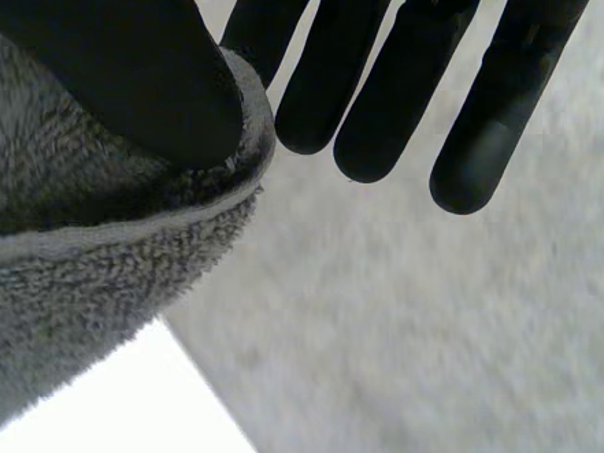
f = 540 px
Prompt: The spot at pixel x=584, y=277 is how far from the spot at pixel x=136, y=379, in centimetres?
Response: About 51.6cm.

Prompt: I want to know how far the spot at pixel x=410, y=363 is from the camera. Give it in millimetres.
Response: Its depth is about 661mm.

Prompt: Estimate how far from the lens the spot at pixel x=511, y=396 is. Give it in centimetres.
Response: The spot at pixel x=511, y=396 sits about 62.7cm away.

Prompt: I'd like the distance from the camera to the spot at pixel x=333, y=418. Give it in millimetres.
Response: Roughly 687mm.

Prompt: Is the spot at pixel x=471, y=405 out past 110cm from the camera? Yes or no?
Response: No.

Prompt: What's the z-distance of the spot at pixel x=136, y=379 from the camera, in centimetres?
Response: Roughly 61.8cm.

